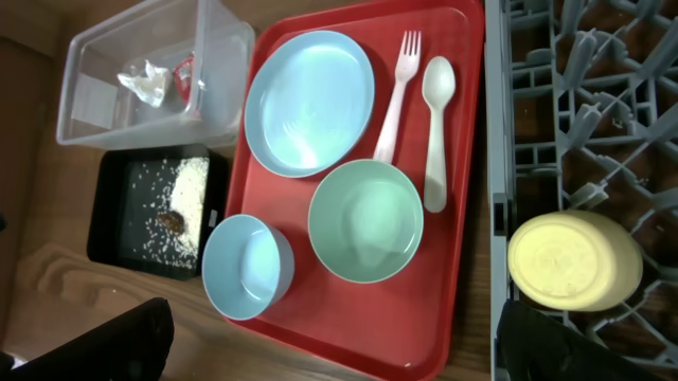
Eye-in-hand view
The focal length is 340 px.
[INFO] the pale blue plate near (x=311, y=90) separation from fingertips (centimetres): 38.1
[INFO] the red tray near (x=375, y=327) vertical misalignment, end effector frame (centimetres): down by 21.0
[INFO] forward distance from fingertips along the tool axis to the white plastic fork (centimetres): 33.8
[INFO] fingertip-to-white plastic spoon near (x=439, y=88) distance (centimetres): 31.4
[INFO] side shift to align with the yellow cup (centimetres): right by 13.9
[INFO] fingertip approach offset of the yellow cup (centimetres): 9.2
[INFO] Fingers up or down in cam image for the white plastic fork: up
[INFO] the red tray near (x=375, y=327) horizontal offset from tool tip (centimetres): right by 4.0
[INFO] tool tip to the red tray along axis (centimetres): 19.5
